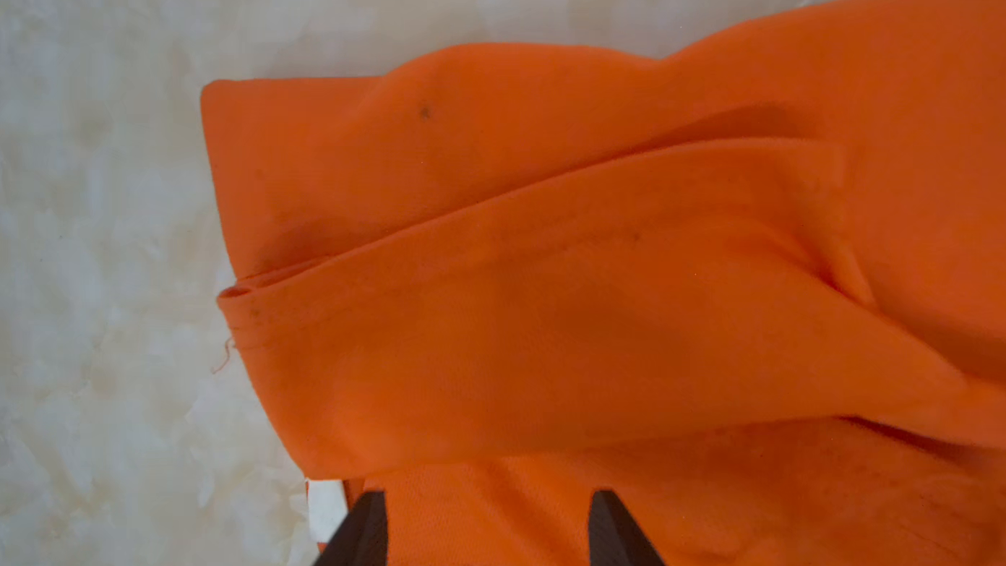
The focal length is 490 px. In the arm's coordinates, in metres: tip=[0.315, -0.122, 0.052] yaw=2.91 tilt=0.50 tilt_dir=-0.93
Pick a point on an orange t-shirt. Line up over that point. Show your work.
Orange t-shirt: at (783, 281)
Spot straight below the gripper: (532, 451)
Error right in the picture ≈ 0.051 m
Error up in the picture ≈ 0.043 m
Picture right, in the arm's axes = (cos(yaw), sin(yaw)) = (cos(2.91), sin(2.91)) = (-0.973, 0.230)
Picture up, in the arm's axes = (-sin(yaw), cos(yaw)) = (-0.230, -0.973)
Move = error right × picture right + error up × picture up = 0.051 × (-0.973, 0.230) + 0.043 × (-0.230, -0.973) = (-0.060, -0.030) m
Goal = tip + move = (0.315, -0.122) + (-0.060, -0.030) = (0.255, -0.152) m
Length of the move = √((-0.060)² + (-0.030)²) = 0.067 m
Lined up before moving (within 0.02 m)? 0.067 ≥ 0.02, so no
